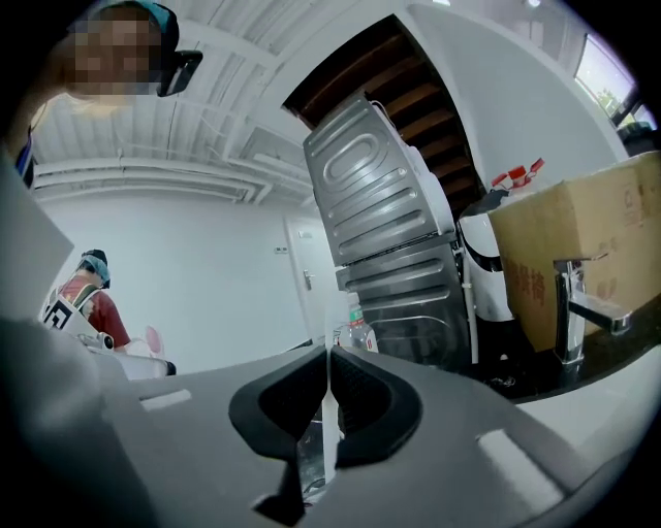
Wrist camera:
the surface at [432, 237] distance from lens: 47.3 cm
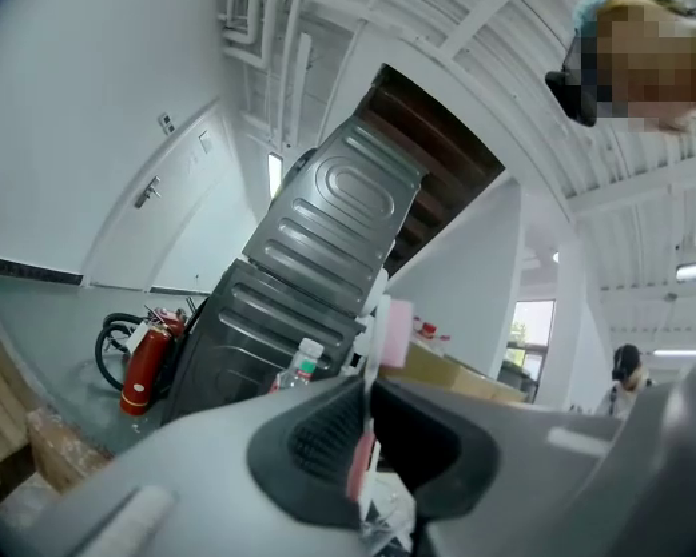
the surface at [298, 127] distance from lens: 178.6 cm
